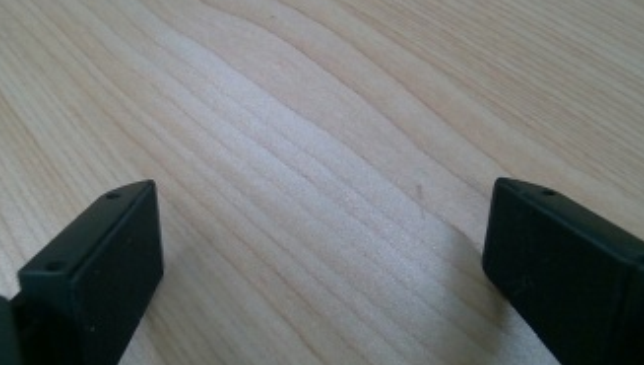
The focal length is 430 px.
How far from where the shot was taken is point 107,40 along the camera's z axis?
0.436ft

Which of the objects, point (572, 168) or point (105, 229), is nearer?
point (105, 229)

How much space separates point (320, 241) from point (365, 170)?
2.4 cm

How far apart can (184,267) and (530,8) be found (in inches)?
5.57

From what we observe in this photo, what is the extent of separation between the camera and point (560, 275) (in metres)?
0.072

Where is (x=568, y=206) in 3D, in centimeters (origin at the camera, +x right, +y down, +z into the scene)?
(4.3, 0.4, 7.8)

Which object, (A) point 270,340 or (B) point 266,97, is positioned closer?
(A) point 270,340

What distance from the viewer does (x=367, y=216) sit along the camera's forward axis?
11.1 centimetres

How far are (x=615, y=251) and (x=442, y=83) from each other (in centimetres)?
8.0

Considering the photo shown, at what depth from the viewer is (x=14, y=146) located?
11.2 cm

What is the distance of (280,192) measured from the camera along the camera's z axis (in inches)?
4.42

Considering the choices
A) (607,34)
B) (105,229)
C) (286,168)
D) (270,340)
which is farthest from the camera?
(607,34)

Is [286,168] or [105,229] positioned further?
[286,168]

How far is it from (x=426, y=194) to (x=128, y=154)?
8.1 centimetres

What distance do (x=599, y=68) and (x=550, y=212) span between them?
0.091m

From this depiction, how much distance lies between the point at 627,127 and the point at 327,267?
0.319ft

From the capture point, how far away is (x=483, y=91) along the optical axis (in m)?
0.133

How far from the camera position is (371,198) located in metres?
0.113

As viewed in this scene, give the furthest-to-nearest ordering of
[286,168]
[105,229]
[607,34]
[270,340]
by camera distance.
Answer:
[607,34], [286,168], [270,340], [105,229]

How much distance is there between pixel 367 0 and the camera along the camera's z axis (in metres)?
0.149

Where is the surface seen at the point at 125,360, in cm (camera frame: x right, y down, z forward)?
(-4.3, 3.9, 9.1)

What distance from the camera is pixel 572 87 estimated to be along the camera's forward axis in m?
0.136

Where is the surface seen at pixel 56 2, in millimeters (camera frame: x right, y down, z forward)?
(-93, -63, 139)
